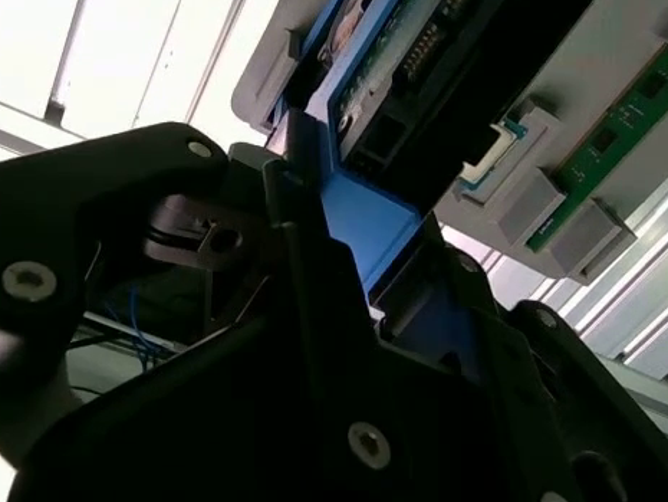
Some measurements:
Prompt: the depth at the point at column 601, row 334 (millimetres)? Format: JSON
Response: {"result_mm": 357}

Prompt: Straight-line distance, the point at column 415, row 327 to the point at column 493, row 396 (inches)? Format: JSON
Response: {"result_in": 1.5}

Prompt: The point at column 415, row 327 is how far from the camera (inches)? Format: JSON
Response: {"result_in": 4.7}

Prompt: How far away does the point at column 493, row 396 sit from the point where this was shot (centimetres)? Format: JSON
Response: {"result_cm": 8.3}

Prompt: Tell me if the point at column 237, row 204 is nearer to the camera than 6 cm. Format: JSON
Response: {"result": false}

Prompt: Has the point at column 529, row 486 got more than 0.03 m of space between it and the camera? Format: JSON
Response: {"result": true}

